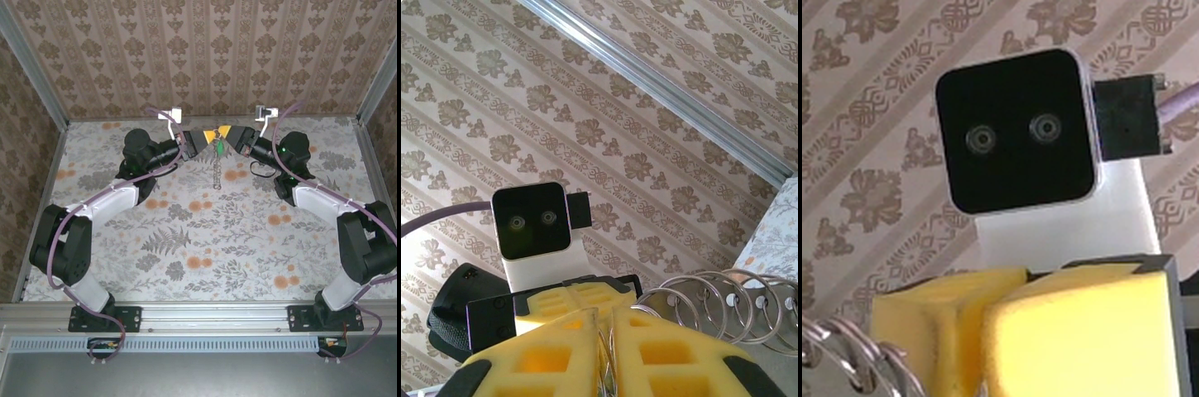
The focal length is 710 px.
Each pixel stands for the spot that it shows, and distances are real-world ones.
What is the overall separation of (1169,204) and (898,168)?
27.2 cm

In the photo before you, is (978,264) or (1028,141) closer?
(1028,141)

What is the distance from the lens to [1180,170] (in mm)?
684

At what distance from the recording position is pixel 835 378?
0.107 metres

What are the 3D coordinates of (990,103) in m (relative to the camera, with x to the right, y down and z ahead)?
(-0.003, -0.026, 0.193)

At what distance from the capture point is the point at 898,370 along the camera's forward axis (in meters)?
0.106

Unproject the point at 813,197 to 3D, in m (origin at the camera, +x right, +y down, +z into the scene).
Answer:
(-0.198, -0.001, 0.734)

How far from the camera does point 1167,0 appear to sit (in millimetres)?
671

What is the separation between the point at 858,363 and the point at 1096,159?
0.102 meters

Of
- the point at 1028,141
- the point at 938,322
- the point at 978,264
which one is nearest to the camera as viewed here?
the point at 938,322

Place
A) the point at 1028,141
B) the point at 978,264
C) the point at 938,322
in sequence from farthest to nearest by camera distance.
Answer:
the point at 978,264 → the point at 1028,141 → the point at 938,322

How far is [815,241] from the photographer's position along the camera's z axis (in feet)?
2.422

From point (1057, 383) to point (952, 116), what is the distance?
0.347ft

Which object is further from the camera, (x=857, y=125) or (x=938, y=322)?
(x=857, y=125)

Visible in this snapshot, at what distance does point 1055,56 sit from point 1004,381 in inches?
4.36

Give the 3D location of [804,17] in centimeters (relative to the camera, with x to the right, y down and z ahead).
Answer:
(-20.3, -18.7, 71.8)

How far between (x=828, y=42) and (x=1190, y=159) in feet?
1.252

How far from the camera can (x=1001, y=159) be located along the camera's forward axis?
193mm

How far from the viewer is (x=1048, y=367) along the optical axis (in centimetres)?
10.4

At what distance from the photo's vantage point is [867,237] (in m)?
0.730

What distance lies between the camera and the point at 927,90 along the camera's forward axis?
0.708 meters

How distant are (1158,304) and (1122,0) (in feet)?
1.978

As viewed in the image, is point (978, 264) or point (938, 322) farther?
point (978, 264)
